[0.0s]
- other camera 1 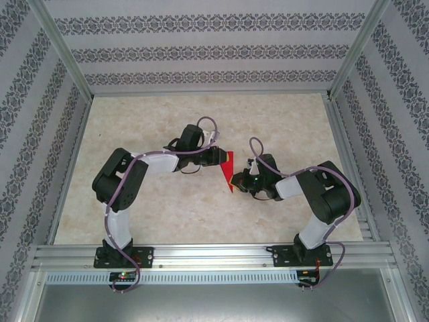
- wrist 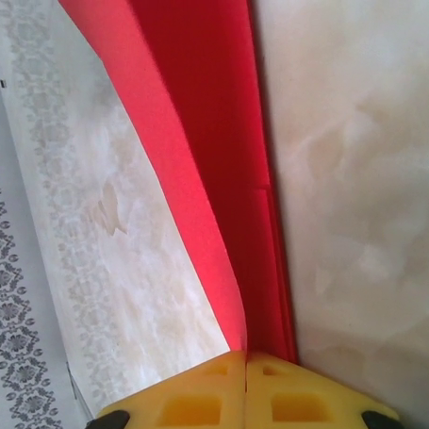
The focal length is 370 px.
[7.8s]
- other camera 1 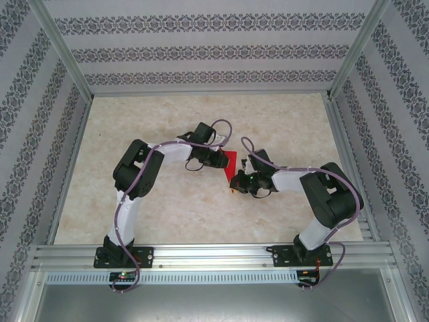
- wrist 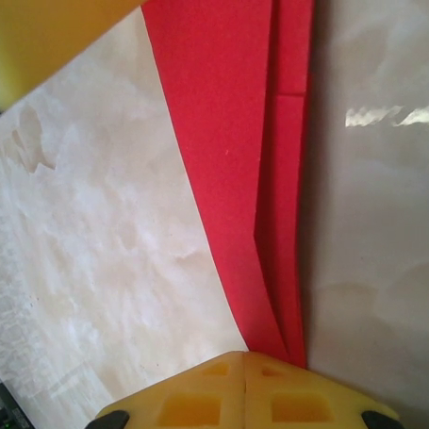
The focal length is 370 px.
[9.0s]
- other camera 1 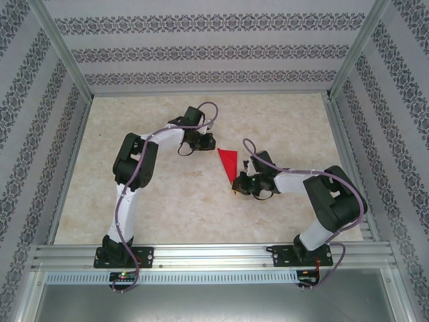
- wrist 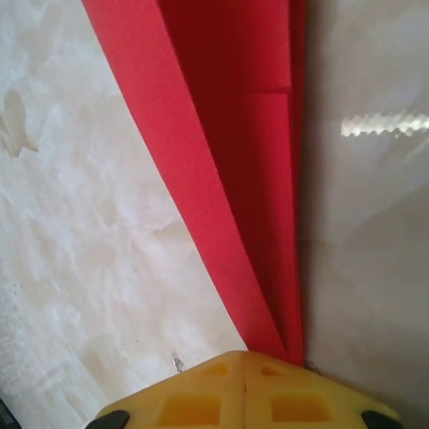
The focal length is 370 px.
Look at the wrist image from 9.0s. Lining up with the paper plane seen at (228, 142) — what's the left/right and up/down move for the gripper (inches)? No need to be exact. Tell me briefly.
Shift it 0 inches to the left and 2 inches up.
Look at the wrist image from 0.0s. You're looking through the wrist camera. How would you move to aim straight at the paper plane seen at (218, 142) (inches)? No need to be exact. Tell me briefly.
0 inches to the left and 2 inches up.
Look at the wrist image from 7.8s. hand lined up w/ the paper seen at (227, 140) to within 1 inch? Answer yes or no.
no
